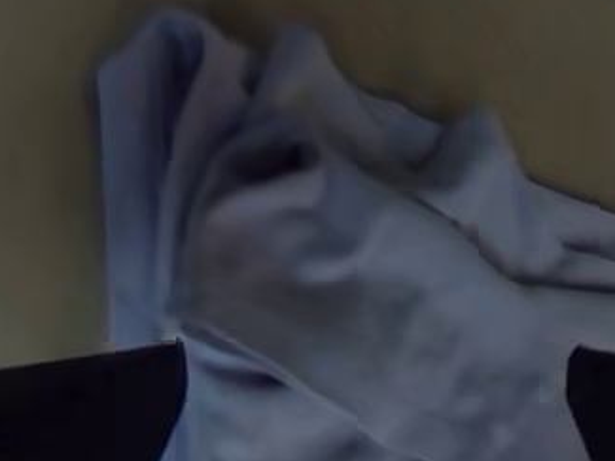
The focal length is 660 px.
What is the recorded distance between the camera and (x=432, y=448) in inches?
9.67

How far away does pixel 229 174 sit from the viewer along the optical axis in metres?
0.216

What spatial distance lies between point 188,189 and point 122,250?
2.9cm

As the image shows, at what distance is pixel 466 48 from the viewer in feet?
1.141

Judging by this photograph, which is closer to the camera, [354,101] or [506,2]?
[354,101]

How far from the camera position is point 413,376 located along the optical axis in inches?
9.72

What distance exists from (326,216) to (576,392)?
0.449ft

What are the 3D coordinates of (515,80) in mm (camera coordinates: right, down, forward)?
(125, -91, 374)

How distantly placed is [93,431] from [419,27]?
0.293m

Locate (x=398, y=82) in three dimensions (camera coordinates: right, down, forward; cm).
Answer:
(4.3, -7.1, 30.6)

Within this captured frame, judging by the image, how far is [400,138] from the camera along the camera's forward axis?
11.38 inches

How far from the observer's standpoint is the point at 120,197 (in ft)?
0.680

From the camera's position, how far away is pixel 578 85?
0.428m

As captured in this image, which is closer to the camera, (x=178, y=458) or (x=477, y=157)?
(x=178, y=458)

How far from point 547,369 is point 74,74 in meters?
0.257

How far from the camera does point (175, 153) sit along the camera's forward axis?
0.208 metres

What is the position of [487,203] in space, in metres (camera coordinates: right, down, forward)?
(0.080, -0.012, 0.285)

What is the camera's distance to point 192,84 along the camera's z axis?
211 mm

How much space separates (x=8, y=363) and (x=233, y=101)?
0.373 ft

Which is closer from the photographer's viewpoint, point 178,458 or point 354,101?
point 178,458

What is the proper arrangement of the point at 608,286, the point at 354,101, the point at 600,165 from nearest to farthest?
the point at 354,101, the point at 608,286, the point at 600,165

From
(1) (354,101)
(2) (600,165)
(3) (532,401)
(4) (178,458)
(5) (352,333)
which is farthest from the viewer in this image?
(2) (600,165)

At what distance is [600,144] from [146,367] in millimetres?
420
